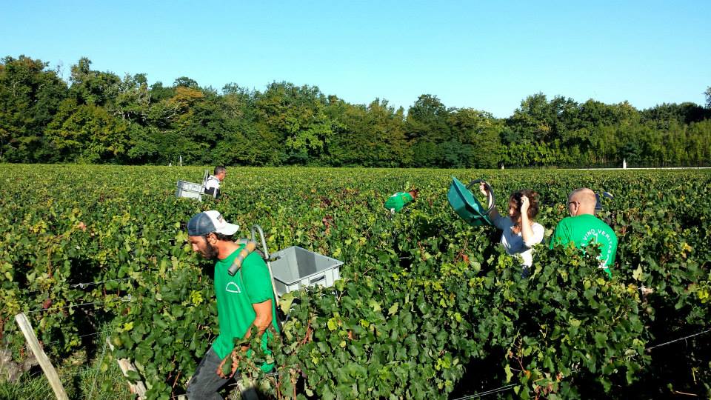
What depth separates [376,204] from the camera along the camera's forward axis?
33.4 ft

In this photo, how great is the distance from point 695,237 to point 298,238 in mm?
4431

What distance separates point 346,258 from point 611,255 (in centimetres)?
225

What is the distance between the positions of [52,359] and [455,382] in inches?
157

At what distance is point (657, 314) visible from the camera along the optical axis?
371 cm

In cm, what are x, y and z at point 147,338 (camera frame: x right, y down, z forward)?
(-126, 84, 298)

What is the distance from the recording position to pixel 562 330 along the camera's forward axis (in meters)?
2.93

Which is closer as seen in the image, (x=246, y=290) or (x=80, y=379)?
(x=246, y=290)

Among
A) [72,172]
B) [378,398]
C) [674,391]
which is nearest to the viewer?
[674,391]

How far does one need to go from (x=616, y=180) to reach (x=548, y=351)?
16.9 metres

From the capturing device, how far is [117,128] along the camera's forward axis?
195ft

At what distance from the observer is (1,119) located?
55.9 meters

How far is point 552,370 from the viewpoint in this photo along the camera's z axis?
9.12 ft

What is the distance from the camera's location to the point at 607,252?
374 cm

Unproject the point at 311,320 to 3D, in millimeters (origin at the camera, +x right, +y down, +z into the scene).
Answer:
(-254, 692, 2826)

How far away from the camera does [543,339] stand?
10.1 ft

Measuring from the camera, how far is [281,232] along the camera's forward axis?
6098 mm

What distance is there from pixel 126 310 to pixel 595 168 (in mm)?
66875

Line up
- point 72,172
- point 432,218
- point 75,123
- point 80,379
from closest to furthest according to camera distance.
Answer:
point 80,379, point 432,218, point 72,172, point 75,123

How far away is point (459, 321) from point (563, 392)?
0.77 metres

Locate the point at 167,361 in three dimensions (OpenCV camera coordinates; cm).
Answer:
(-115, 99, 302)

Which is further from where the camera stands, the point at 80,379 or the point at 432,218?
the point at 432,218

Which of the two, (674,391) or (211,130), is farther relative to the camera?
(211,130)
